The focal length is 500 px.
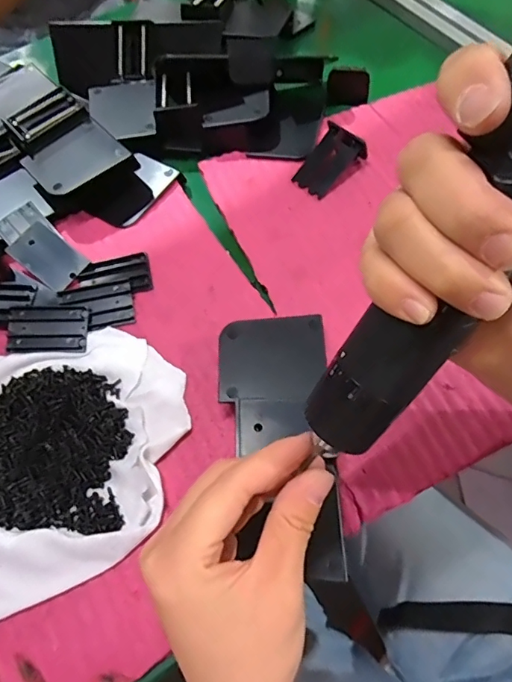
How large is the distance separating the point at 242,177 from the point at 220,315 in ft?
0.460

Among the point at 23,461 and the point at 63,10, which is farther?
the point at 63,10

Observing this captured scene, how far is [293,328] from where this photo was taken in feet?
1.104

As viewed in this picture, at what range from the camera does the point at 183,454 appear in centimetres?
32.4

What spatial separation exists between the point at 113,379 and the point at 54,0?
794mm

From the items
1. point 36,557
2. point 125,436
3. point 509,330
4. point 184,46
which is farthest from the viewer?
point 184,46

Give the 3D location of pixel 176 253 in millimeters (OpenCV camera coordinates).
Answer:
(-63, -70, 396)

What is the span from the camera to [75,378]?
13.10 inches

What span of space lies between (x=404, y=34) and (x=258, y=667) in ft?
1.952

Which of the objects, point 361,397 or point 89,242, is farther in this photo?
point 89,242

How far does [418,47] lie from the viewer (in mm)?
526

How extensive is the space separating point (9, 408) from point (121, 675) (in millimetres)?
175

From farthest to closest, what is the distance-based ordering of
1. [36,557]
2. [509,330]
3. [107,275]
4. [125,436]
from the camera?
1. [107,275]
2. [125,436]
3. [36,557]
4. [509,330]

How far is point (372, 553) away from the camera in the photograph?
1.725ft

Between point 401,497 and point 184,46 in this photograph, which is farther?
point 184,46

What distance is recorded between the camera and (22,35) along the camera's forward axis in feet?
2.709

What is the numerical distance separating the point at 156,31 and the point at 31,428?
0.380 metres

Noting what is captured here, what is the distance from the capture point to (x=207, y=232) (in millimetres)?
408

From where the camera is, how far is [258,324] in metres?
0.338

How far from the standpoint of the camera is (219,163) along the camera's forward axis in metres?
0.440

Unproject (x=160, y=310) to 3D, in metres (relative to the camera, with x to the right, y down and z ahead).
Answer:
(-0.071, -0.023, 0.372)

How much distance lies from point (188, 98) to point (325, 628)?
1.719 ft

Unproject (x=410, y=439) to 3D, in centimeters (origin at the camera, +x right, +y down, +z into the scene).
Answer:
(9.9, 6.3, 31.9)
